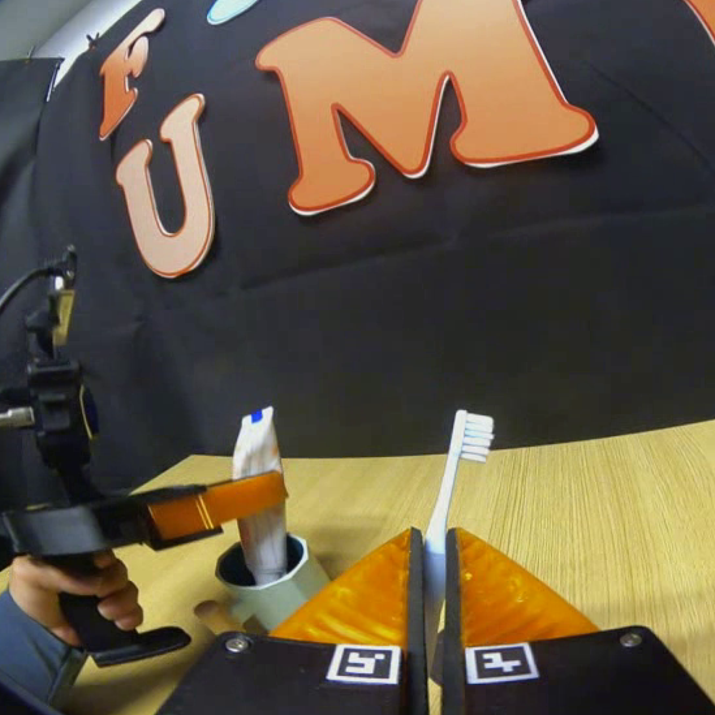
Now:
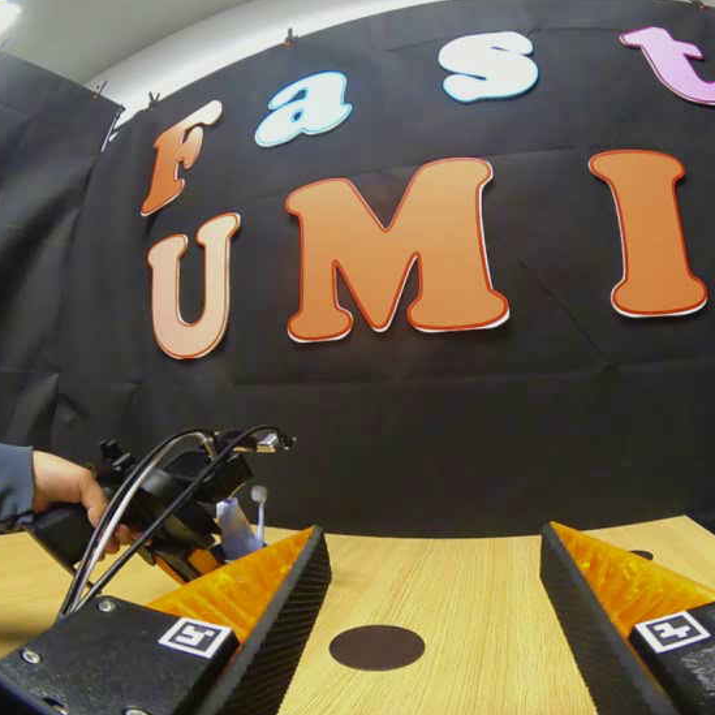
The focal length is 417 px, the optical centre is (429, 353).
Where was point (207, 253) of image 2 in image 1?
[175, 147]
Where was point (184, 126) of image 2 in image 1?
[127, 43]
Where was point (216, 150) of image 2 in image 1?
[166, 48]
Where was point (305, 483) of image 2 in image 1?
[346, 395]
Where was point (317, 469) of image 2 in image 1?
[362, 374]
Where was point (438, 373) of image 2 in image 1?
[508, 223]
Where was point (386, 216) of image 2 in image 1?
[393, 41]
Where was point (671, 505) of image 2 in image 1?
out of view
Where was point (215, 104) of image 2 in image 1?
[157, 12]
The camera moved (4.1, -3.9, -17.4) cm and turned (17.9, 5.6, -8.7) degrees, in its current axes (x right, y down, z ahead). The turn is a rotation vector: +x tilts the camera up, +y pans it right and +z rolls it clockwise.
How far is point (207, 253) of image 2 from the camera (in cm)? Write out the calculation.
Match in image 1: (175, 147)
Lens distortion: too large to triangulate
Depth by eye ≈ 73.0 cm
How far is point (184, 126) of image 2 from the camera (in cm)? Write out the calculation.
Match in image 1: (127, 43)
Lens distortion: too large to triangulate
Depth by eye ≈ 77.5 cm
